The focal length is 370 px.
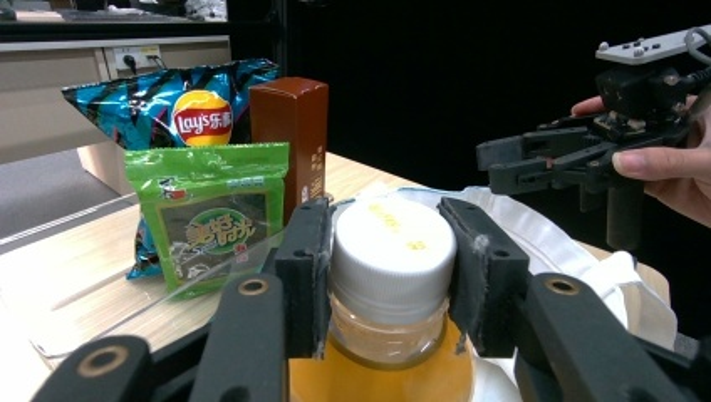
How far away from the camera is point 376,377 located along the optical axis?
7.6 cm

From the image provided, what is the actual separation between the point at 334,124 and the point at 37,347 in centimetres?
125.7

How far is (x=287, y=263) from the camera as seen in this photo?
0.235 ft

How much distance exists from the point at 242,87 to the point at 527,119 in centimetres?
95.4

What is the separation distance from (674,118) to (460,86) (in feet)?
3.09

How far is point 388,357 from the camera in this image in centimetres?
7.5

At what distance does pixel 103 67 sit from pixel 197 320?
1.35 meters

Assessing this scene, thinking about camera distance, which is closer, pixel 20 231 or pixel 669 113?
pixel 669 113

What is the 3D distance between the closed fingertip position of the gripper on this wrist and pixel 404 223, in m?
0.03

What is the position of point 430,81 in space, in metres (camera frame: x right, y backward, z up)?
(0.240, -1.184, 0.392)

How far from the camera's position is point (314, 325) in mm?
75

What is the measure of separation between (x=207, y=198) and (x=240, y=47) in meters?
1.18

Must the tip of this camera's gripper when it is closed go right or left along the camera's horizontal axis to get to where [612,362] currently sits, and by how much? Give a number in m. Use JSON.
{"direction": "right", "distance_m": 0.025}

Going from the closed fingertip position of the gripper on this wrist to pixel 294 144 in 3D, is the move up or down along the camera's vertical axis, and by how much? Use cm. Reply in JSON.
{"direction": "up", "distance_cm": 5.5}

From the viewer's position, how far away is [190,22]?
1080mm

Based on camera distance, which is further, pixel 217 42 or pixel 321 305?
pixel 217 42

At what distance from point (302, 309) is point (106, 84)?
307 millimetres

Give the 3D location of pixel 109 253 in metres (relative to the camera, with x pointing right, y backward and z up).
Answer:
(-0.269, -0.395, -0.057)

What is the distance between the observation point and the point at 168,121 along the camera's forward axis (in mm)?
294

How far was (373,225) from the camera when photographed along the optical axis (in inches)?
3.19

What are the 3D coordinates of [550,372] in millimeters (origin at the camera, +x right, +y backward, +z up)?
(33, -62, -29)

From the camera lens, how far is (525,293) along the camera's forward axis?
7.2cm

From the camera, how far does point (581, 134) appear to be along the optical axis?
0.29 meters

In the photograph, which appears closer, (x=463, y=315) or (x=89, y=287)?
(x=463, y=315)

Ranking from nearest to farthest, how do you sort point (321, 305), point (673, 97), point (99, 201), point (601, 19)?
point (321, 305), point (673, 97), point (601, 19), point (99, 201)

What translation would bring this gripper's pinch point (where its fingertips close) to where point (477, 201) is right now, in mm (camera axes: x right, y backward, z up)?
(94, -200, 7)

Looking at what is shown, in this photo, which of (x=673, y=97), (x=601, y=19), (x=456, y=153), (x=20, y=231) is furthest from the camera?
(x=20, y=231)
